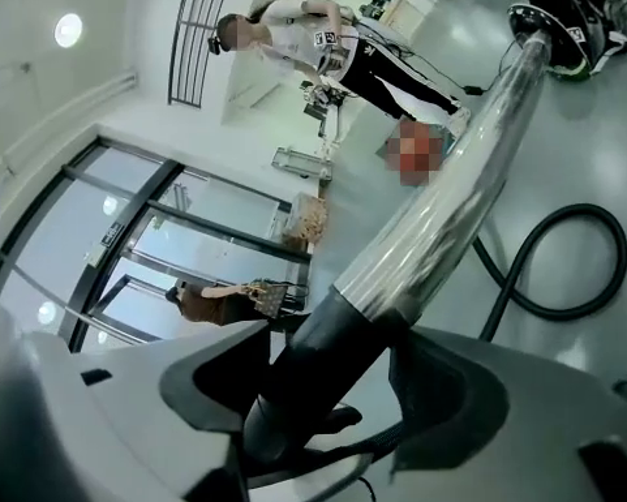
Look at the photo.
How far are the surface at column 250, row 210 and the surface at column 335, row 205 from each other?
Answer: ~1.38 metres
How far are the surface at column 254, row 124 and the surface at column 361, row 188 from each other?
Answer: ~3.21 metres
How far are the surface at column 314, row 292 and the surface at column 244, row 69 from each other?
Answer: ~4.35 metres
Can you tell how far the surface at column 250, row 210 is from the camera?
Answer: ~3.12 metres
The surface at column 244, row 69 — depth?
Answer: ~2.91 metres
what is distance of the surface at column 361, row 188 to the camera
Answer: ~2.11 metres
